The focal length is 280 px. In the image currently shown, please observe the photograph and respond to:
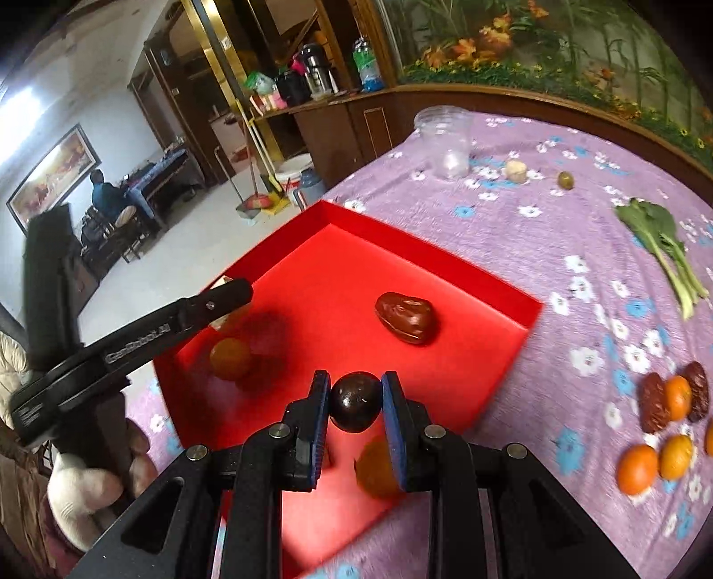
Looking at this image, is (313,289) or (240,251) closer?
(313,289)

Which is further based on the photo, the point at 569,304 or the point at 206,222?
the point at 206,222

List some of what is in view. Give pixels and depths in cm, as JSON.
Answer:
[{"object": "red date", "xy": [404, 317], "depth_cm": 17.4}, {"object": "small dark round fruit", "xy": [355, 402], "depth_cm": 10.8}]

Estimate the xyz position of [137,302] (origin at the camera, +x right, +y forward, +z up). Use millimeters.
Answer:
(-1947, 1926, 43)

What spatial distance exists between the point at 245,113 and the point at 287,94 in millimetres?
516

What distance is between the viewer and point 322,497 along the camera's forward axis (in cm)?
13.8

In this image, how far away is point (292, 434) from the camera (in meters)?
0.077

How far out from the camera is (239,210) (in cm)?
209.4

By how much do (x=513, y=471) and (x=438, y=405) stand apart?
0.104 metres

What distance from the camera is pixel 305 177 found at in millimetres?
1471

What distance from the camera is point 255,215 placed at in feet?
6.817

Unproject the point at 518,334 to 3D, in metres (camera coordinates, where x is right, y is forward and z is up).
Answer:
(0.119, 0.169, -0.019)

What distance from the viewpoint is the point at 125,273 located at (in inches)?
98.08

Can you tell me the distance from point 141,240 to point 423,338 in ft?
12.710

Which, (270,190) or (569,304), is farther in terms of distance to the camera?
(270,190)

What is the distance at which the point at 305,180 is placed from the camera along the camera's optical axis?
4.844 ft

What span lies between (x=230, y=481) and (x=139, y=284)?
296.5cm

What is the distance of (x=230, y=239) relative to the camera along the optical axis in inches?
77.84
